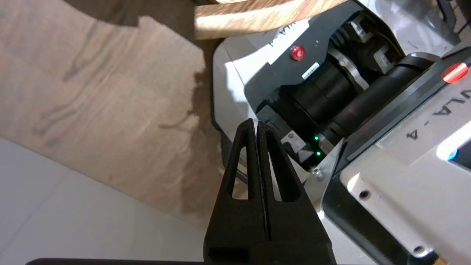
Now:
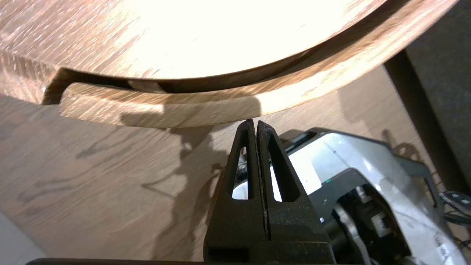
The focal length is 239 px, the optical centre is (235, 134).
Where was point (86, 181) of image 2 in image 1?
[84, 102]
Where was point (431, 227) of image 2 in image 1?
[438, 44]
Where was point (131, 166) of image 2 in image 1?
[119, 75]
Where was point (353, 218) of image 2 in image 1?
[352, 60]
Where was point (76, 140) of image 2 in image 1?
[55, 62]
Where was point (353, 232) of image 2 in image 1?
[355, 74]
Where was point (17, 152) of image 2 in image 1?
[6, 89]
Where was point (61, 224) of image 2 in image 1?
[82, 146]
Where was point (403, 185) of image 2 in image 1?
[404, 0]
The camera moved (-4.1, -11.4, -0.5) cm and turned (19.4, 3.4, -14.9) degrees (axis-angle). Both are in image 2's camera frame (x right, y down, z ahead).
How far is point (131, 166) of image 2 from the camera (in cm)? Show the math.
Same point in image 1: (119, 75)
Lens distortion: small
Without the rotation = (119, 75) rotated by (-19.4, -3.4, 14.9) degrees = (115, 127)
Shift in y = 127 - 166 = -39 px
Pixels from centre = 127 - 134 = -7 px
Depth = (focal length · move down - pixels from centre · move ahead) / shift = (239 · (-11.4) - (-7) · (-0.5)) / (-39) = (-2724.6 - 3.5) / (-39) = -2728.1 / (-39) = 70.0 cm
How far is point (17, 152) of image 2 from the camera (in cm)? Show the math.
Same point in image 1: (6, 89)
Lens distortion: small
Without the rotation = (6, 89) rotated by (-19.4, -3.4, 14.9) degrees = (-1, 109)
Shift in y = 109 - 152 = -43 px
Pixels from centre = 109 - 134 = -25 px
Depth = (focal length · move down - pixels from centre · move ahead) / shift = (239 · (-11.4) - (-25) · (-0.5)) / (-43) = (-2724.6 - 12.5) / (-43) = -2737.1 / (-43) = 63.7 cm
